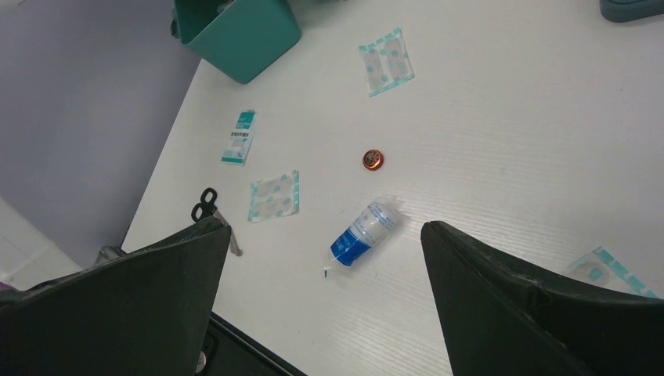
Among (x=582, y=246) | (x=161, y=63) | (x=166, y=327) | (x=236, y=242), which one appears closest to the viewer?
(x=166, y=327)

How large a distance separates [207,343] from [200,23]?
0.535 m

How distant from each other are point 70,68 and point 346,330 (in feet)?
2.053

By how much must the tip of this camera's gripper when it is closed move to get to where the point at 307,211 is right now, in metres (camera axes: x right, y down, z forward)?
(-0.027, 0.015, 0.308)

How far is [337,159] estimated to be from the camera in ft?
1.496

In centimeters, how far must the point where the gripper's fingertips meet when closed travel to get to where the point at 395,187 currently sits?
26.5

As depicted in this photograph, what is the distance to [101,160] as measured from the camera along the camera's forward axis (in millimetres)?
650

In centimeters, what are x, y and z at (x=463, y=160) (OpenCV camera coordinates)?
(14.8, -2.9, 37.0)

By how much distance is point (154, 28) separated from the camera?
2.202ft

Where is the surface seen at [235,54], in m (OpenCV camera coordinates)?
(-0.153, -0.214, 0.546)

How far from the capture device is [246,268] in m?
0.482

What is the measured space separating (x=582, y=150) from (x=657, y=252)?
0.333ft

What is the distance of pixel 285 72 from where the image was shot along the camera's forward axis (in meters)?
0.564

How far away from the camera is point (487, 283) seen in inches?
3.57

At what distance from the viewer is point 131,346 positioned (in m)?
0.078

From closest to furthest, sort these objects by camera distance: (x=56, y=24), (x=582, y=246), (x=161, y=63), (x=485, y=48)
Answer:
(x=582, y=246), (x=485, y=48), (x=56, y=24), (x=161, y=63)

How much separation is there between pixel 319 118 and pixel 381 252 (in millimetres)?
219

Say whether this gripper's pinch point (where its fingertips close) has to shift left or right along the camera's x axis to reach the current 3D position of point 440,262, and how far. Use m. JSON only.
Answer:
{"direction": "right", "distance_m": 0.044}

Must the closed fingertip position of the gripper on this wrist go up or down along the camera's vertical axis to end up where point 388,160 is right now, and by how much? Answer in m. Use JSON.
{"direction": "up", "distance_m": 0.050}

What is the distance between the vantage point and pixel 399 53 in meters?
0.456

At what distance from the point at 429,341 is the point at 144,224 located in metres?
0.557

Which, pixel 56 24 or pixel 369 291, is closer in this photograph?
pixel 369 291

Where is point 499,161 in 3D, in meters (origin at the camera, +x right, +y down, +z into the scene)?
(0.178, -0.026, 0.350)

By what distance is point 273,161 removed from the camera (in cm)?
51.7

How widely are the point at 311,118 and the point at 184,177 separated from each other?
0.923ft

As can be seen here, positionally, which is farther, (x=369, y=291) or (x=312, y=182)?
(x=312, y=182)

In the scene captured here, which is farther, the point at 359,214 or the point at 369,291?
the point at 359,214
